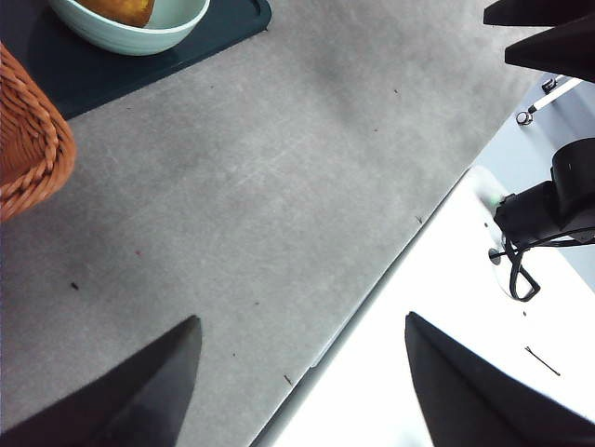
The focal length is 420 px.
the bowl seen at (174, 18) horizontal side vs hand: left
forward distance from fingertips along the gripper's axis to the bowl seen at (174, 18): 0.280 meters
